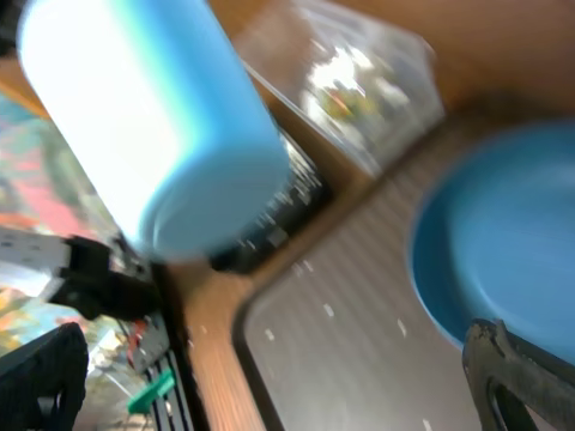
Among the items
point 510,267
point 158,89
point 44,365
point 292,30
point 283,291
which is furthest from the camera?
point 292,30

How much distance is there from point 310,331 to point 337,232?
0.377ft

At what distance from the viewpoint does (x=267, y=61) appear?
712 mm

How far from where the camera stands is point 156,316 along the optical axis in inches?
21.20

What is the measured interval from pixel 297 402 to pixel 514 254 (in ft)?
0.81

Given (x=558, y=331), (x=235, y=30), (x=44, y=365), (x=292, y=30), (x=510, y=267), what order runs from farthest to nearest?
(x=235, y=30)
(x=292, y=30)
(x=510, y=267)
(x=558, y=331)
(x=44, y=365)

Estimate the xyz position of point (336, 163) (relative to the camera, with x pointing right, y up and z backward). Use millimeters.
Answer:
(62, 67, -507)

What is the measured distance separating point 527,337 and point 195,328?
0.38m

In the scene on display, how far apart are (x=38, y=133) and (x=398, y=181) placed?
0.85 m

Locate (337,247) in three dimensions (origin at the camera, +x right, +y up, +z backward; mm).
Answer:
(56, -36, -447)

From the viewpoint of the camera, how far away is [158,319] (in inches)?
21.10

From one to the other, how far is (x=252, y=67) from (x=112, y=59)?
66.4 centimetres

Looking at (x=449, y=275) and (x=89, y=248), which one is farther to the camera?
(x=89, y=248)

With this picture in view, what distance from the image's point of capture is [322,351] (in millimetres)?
402

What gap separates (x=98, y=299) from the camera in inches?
19.22

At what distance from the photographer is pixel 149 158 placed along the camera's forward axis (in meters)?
0.11

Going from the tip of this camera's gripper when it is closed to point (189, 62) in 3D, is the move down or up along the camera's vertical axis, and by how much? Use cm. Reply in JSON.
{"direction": "up", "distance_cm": 8.2}

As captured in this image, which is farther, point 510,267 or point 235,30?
point 235,30

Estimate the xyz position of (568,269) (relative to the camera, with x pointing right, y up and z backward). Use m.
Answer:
(0.220, -0.043, -0.315)

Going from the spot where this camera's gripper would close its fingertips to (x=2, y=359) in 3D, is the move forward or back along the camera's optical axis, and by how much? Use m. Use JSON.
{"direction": "back", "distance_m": 0.025}

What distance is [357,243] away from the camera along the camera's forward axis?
0.44 m

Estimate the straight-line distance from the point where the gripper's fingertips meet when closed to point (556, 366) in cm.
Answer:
5.9

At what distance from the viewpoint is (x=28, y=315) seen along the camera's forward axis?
1.20m

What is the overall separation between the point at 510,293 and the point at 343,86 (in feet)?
0.95

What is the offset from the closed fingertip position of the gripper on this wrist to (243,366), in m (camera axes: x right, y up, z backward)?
(-0.046, -0.141, -0.354)

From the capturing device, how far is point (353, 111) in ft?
1.45

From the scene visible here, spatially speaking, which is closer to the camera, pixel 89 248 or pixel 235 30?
pixel 89 248
